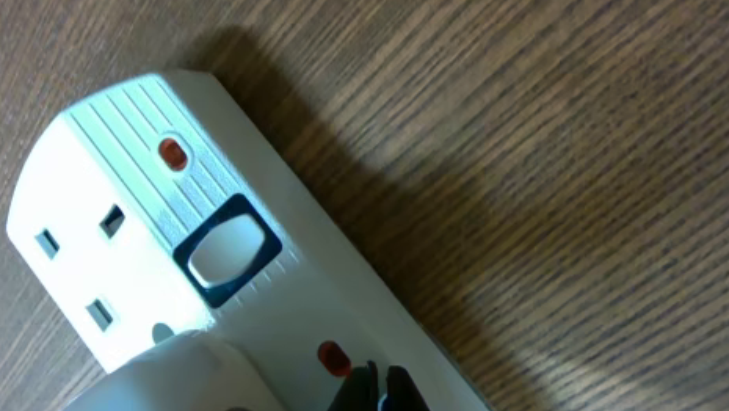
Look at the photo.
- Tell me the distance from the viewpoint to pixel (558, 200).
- approx. 96 mm
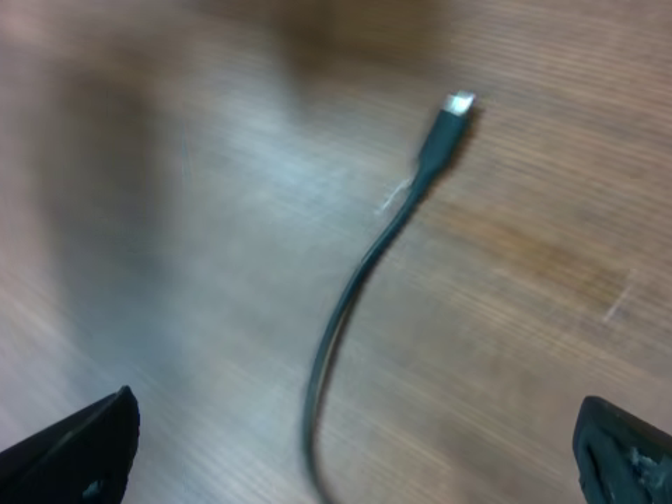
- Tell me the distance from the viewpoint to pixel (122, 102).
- approx. 243 mm
